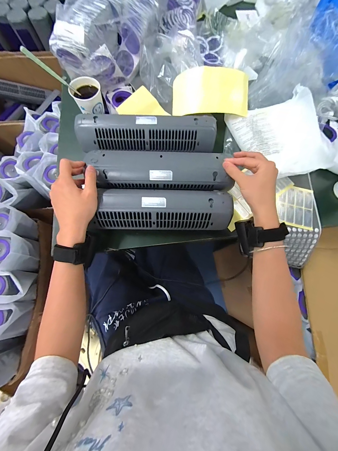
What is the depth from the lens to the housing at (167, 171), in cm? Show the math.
Edges: (87, 164), (223, 167)
Real size parallel to the image plane: about 28.4 cm
Apparent size = sqrt((223 - 87)^2 + (167 - 164)^2) = 136 px
Focal length: about 180 px
Depth = focal length * real size / apparent size = 180 * 28.4 / 136 = 37.6 cm
